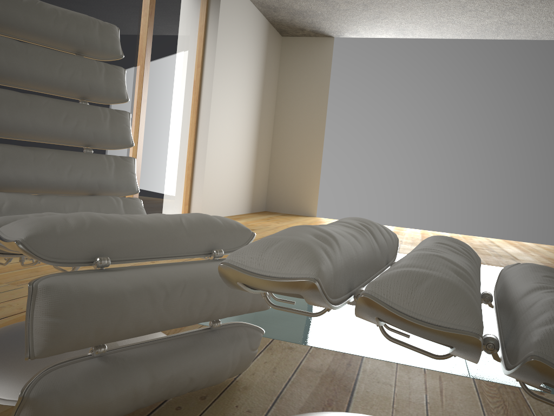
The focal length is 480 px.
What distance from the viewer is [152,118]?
4015 mm

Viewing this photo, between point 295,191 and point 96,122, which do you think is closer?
point 96,122

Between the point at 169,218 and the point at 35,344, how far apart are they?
38 cm

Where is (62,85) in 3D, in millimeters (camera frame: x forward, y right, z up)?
(1447, -647, 325)

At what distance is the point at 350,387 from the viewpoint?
1189 mm

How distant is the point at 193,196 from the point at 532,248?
3624 mm

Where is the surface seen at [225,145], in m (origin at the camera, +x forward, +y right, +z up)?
(5.18, -0.55, 0.52)

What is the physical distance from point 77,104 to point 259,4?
178 inches

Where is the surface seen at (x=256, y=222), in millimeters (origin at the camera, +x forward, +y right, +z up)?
(5006, -217, -305)

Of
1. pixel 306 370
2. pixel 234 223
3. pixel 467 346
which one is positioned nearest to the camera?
pixel 467 346

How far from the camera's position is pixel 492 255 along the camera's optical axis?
13.6 feet

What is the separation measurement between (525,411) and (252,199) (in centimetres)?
517

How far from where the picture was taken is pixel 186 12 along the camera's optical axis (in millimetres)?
4370

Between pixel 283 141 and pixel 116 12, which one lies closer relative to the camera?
pixel 116 12

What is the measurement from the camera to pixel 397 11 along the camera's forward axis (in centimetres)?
530

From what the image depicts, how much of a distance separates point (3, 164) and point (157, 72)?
295 centimetres

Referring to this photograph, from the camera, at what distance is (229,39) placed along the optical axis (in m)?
4.99

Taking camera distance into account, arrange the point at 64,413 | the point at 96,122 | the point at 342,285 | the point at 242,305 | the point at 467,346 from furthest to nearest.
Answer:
the point at 96,122
the point at 242,305
the point at 64,413
the point at 342,285
the point at 467,346

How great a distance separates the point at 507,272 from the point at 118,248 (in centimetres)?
72

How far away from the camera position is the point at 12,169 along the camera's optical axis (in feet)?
4.08

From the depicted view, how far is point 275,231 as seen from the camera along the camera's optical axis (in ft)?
14.4

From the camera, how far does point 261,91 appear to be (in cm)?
611

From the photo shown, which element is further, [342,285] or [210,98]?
[210,98]
